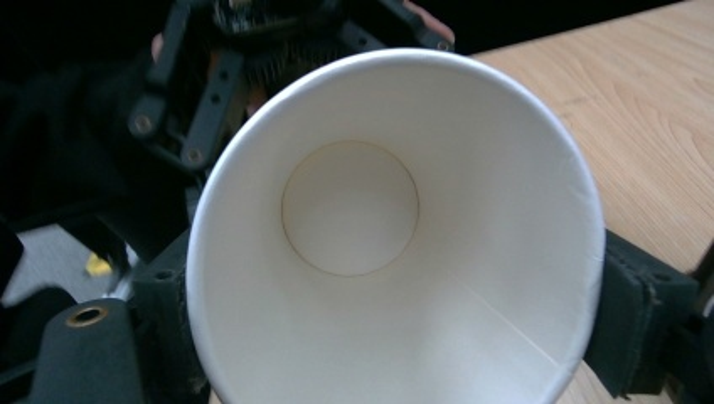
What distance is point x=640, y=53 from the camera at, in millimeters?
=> about 378 mm
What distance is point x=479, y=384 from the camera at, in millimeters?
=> about 78 mm
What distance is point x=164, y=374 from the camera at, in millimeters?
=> about 63 mm
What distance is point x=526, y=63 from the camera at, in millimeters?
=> about 417 mm
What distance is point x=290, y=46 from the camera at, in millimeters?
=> about 152 mm
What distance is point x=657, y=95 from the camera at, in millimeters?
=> about 319 mm
